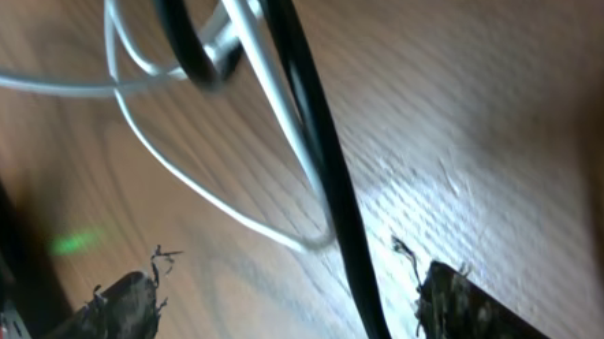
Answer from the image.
Please report the distance between the lens and the surface at (x=84, y=0). Give it in inches. Number only. Answer: 10.1
Camera distance of the surface at (x=179, y=107)? Give it in inches. Number only. Answer: 8.6
Give the 3D distance separating the surface at (x=358, y=166) and the surface at (x=316, y=19). Give it in inches. Number only. Answer: 2.2
I'd like the distance from the camera to the surface at (x=358, y=166). Give it in inches. Number only. Answer: 6.5
